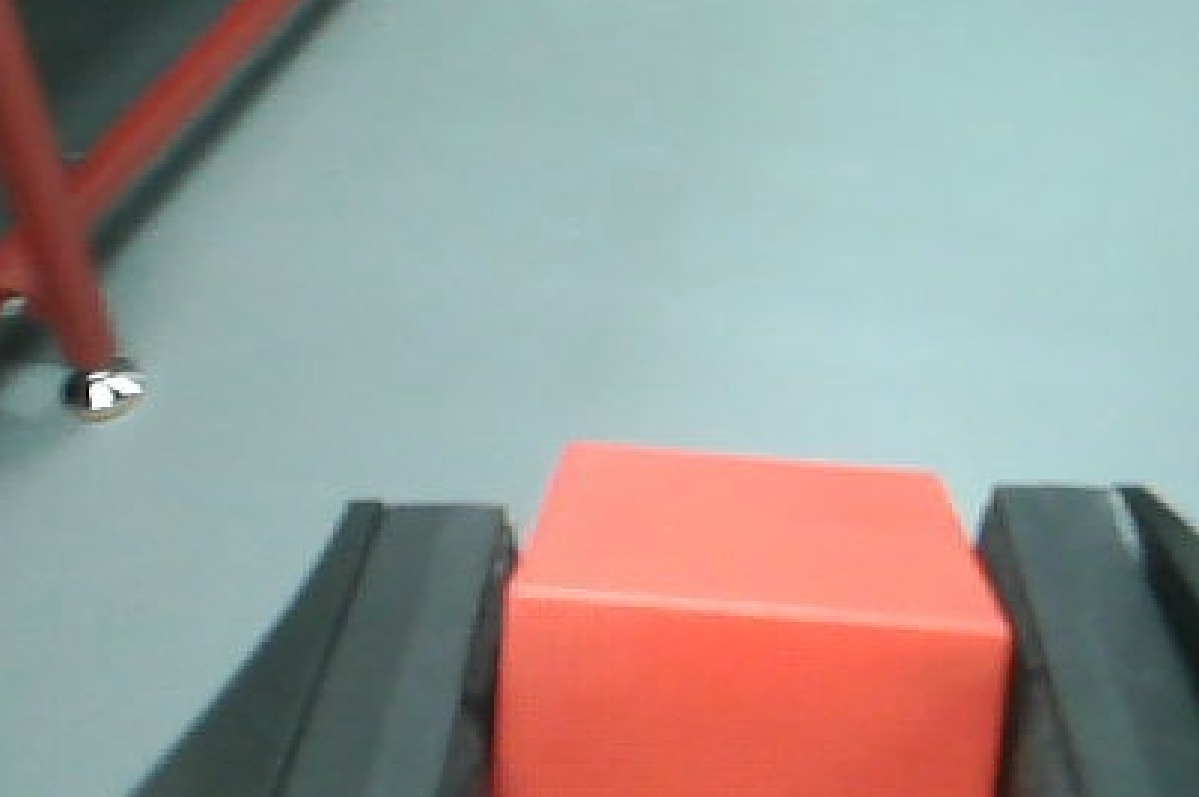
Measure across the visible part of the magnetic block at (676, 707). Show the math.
True span ≈ 3.4 cm
Endpoints: (495, 694), (1002, 731)
Span in pixels = √((1002 − 495)² + (731 − 694)²) = 508 px
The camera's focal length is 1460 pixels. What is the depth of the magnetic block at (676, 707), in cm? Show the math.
Depth = focal length × true span ÷ span in pixels = 1460 × 3.4 ÷ 508 = 9.8 cm
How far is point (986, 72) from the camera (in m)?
2.05
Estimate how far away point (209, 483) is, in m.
1.43
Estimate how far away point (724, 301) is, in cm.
164.9
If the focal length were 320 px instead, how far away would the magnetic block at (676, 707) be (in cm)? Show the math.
Depth = focal length × true span ÷ span in pixels = 320 × 3.4 ÷ 508 = 2.1 cm
